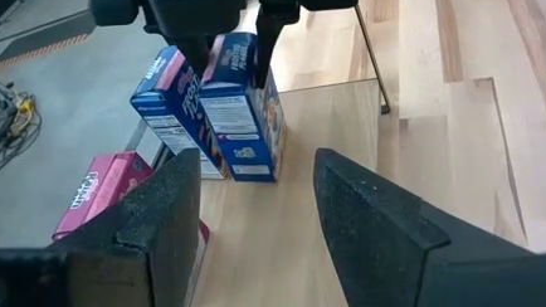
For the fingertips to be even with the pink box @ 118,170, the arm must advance 6in.
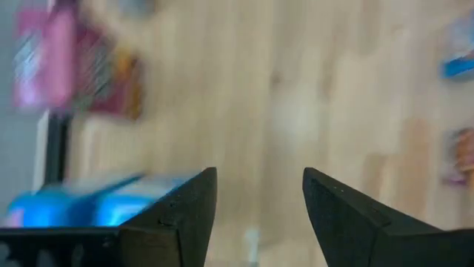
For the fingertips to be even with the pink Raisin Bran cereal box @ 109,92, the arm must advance 4in.
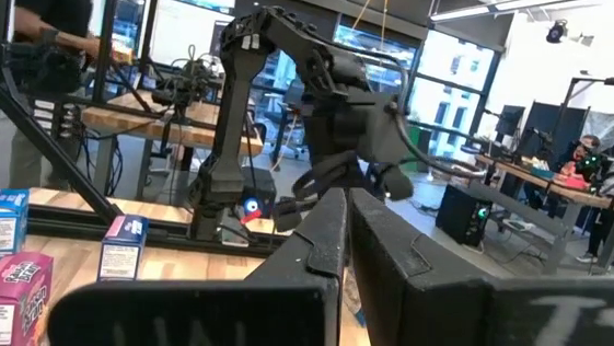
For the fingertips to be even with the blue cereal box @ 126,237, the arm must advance 11in.
